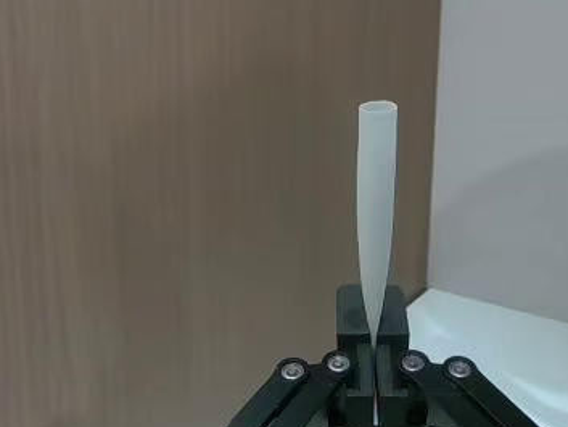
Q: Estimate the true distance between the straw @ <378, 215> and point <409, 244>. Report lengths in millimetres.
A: 677
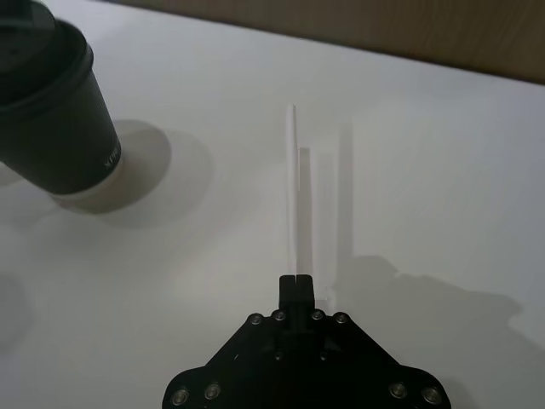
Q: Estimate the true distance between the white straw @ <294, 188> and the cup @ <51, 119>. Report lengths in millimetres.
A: 151
